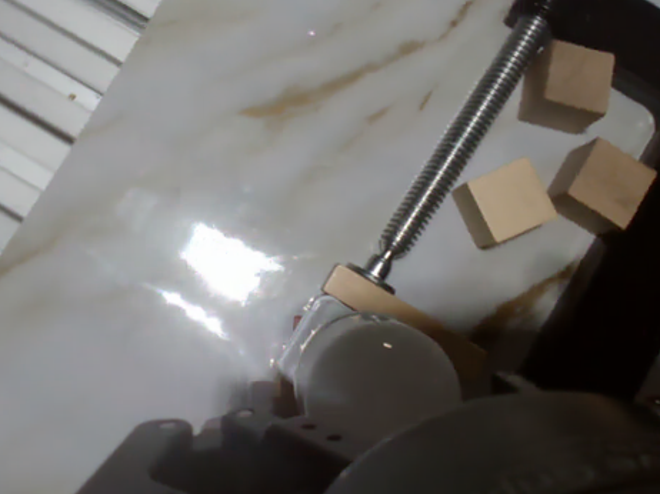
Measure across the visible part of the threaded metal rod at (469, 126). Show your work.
Physical span ≈ 14.4 cm
Edge pixels: (372, 277), (541, 17)
Span in the image = sqrt((541 - 372)^2 + (277 - 17)^2) = 310 px
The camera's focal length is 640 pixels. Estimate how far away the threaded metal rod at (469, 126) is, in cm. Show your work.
Distance = focal length * physical span / span in the image = 640 * 14.4 / 310 = 29.7 cm
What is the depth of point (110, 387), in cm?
30.6
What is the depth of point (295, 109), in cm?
31.7
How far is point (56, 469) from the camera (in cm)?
30.2
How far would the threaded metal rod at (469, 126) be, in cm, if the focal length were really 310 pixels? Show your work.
Distance = focal length * physical span / span in the image = 310 * 14.4 / 310 = 14.4 cm
